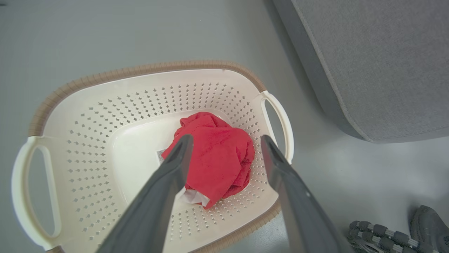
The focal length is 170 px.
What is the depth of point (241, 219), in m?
0.235
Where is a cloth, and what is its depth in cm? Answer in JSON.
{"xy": [217, 150], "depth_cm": 28.7}
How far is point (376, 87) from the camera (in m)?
0.280
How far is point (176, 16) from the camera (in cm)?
43.2
